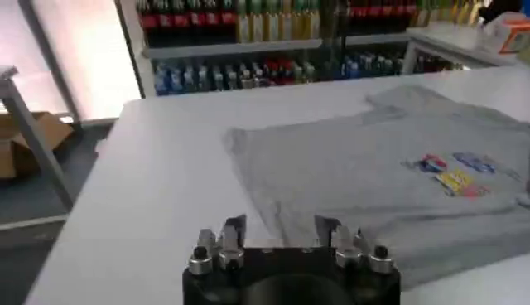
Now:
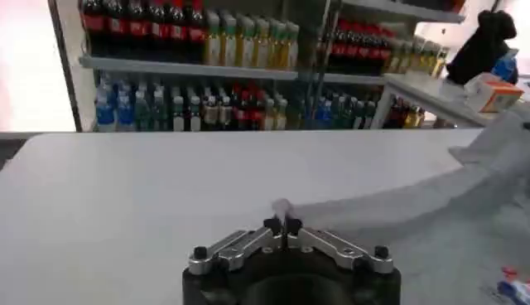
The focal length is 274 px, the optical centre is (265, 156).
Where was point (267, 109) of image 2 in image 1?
[296, 77]
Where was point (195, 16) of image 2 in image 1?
[226, 2]
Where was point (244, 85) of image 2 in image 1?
[275, 58]
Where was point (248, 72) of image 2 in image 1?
[276, 45]
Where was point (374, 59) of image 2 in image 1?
[399, 15]
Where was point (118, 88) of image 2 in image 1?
[171, 72]
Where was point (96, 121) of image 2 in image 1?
hidden
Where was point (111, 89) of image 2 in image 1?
[165, 74]
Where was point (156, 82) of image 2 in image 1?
[201, 64]
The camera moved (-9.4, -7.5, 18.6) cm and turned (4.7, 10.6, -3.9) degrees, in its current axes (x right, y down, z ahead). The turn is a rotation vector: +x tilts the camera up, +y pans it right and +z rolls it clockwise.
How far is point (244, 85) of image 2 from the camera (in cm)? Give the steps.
Same point in image 1: (275, 58)
Lens distortion: small
With the camera's turn undone = (275, 58) rotated by (-4.7, -10.6, 3.9) degrees = (230, 81)
Parallax in x = 230 - 244 = -14 px
Pixels from centre = 230 - 265 = -35 px
Depth = (focal length * move right - pixels from centre * move ahead) / parallax = (274 * (-9.4) - (-35) * 18.6) / (-14) = (-2575.6 - (-651)) / (-14) = -1924.6 / (-14) = 137.5 cm
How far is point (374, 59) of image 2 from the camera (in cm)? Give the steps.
Same point in image 1: (399, 15)
Lens distortion: small
With the camera's turn undone = (399, 15) rotated by (-4.7, -10.6, 3.9) degrees = (345, 58)
Parallax in x = 345 - 374 = -29 px
Pixels from centre = 345 - 265 = 80 px
Depth = (focal length * move right - pixels from centre * move ahead) / parallax = (274 * (-9.4) - 80 * 18.6) / (-29) = (-2575.6 - 1488) / (-29) = -4063.6 / (-29) = 140.1 cm
